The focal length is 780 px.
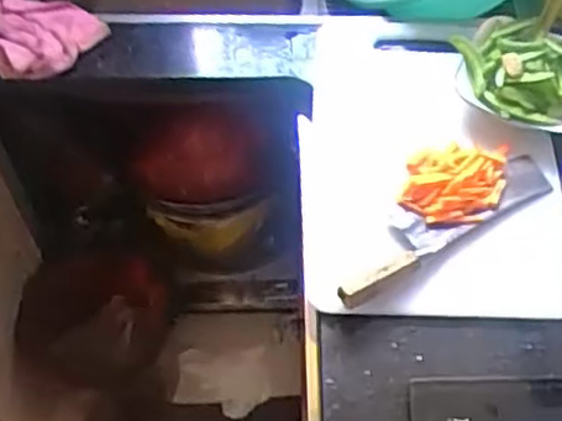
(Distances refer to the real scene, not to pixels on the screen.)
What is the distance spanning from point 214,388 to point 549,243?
869 millimetres

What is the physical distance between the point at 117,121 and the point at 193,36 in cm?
34.0

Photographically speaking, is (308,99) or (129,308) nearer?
(308,99)

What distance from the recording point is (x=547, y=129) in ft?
2.947

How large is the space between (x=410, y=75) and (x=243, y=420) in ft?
2.795

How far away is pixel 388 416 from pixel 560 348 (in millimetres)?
192

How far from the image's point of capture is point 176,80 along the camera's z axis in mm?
1007

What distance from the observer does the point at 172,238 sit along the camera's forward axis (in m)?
1.499

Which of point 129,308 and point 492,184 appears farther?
point 129,308

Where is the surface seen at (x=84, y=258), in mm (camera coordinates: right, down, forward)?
(-362, 88, 1494)

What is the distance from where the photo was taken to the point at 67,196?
57.43 inches

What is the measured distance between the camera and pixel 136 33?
3.391 feet

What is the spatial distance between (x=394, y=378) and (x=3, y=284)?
0.807 metres

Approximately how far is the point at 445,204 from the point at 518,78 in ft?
0.622

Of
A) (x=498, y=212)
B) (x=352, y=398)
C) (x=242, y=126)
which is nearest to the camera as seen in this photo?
(x=352, y=398)

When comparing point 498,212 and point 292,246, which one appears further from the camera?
point 292,246

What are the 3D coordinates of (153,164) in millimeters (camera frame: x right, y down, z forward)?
(-218, -80, 1371)

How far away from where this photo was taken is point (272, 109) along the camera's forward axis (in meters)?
1.061

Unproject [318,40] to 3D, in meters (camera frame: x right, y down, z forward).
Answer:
(0.049, -0.227, 1.028)

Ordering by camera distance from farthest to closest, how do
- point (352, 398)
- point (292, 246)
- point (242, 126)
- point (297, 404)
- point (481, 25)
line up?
point (297, 404) > point (292, 246) > point (242, 126) > point (481, 25) > point (352, 398)

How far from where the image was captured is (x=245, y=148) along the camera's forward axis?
4.123 ft

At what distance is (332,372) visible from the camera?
2.584 feet

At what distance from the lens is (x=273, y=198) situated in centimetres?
133.8
